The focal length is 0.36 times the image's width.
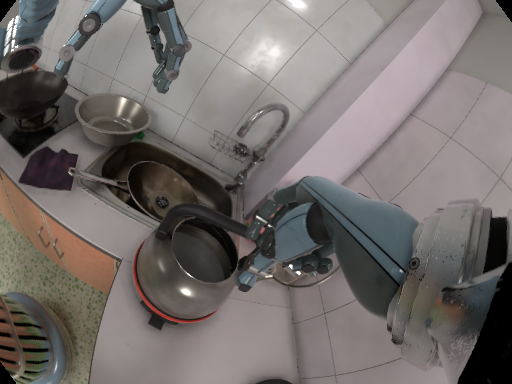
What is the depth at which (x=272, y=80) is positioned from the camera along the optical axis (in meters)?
0.61

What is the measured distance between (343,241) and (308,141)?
56.1 centimetres

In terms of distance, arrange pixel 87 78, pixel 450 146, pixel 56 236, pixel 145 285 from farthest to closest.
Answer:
pixel 87 78
pixel 56 236
pixel 450 146
pixel 145 285

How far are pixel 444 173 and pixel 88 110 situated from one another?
3.811 ft

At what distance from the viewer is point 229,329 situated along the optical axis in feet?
1.23

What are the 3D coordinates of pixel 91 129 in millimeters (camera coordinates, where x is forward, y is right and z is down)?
(385, -505, -192)

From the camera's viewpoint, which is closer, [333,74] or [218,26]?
[218,26]

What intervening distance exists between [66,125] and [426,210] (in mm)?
1147

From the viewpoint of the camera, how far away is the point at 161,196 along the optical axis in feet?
2.12

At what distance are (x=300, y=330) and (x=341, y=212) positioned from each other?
0.58 m

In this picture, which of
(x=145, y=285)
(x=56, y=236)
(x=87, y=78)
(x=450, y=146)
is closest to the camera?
(x=145, y=285)

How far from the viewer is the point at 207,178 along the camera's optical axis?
77.6 centimetres

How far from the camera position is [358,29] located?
1.473 feet

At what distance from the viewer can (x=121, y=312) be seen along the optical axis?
0.824 feet

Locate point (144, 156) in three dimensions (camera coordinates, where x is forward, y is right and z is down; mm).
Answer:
(673, -470, -150)

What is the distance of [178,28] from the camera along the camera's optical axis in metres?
0.14

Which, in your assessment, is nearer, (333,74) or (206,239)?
(206,239)

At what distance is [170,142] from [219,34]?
50.0cm

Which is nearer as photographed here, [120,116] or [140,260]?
[140,260]

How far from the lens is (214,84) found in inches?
24.07

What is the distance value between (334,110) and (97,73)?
1010 mm

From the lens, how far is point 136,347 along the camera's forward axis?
0.716 feet

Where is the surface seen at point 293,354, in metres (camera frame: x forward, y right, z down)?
(0.404, 0.115, 0.498)
